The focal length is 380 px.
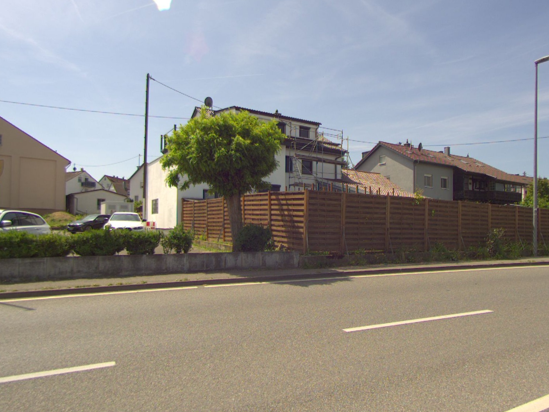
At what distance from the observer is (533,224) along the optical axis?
17.2 m

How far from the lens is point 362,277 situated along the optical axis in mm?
9413

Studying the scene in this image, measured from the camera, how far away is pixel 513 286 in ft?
28.9

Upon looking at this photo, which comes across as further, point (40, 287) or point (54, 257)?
point (54, 257)

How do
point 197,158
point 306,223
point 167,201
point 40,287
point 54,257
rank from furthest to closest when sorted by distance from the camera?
point 167,201
point 306,223
point 197,158
point 54,257
point 40,287

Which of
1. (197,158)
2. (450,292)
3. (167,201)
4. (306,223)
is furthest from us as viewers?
(167,201)

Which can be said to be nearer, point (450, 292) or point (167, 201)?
point (450, 292)

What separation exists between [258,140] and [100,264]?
4.85 m

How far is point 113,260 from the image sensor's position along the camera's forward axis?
29.2ft

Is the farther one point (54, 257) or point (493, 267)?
point (493, 267)

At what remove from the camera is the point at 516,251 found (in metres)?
15.9

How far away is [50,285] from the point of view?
23.5ft

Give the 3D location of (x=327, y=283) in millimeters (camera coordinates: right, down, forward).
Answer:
(1213, 1705, 8772)

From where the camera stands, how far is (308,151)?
31.2 metres

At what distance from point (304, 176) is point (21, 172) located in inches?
1443

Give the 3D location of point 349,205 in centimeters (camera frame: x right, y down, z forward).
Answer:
(234, -1, 1202)

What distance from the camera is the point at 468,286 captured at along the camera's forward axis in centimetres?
856

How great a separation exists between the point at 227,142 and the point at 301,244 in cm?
355

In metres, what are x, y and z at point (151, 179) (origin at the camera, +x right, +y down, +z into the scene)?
(-7.95, -1.66, 25.06)

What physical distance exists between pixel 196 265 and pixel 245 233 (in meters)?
1.54

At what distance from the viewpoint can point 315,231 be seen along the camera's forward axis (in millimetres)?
11423

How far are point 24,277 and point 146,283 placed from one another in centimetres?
262

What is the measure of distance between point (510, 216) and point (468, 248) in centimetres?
355
